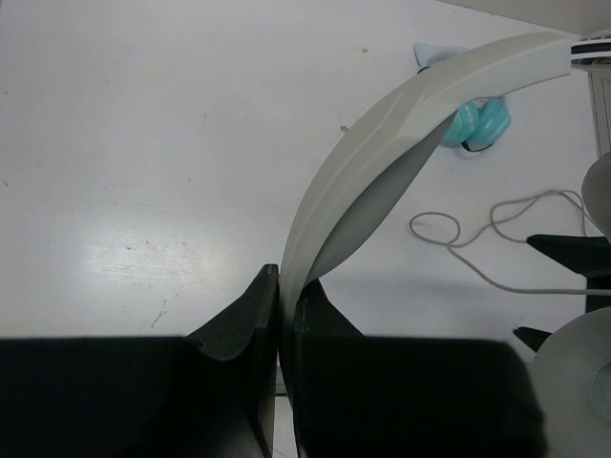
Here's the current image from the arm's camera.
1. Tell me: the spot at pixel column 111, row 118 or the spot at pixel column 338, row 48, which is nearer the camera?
the spot at pixel column 111, row 118
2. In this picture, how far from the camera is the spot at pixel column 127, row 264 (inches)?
approximately 20.7 in
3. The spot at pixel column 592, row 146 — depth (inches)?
approximately 30.6 in
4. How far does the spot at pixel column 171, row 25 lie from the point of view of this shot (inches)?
approximately 23.6 in
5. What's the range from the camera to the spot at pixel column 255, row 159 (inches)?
approximately 23.5 in
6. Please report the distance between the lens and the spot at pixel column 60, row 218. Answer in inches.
approximately 20.2 in
